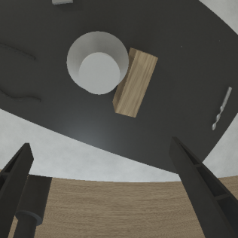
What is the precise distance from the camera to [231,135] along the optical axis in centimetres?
42.1

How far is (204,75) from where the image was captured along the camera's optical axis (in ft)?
1.100

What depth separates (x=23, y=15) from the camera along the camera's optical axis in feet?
0.802

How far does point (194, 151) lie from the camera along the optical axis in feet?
1.385

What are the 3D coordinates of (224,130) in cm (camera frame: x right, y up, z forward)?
(26.4, -3.1, 40.8)

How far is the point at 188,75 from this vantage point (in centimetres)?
33.2

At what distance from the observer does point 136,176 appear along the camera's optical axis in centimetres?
43.5

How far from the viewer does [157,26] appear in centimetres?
28.5

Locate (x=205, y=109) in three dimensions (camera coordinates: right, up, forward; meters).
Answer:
(0.190, 0.021, 0.371)

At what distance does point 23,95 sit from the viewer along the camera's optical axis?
0.309m

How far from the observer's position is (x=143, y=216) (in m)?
1.789

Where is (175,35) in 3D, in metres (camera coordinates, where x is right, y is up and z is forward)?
(0.102, 0.147, 0.294)
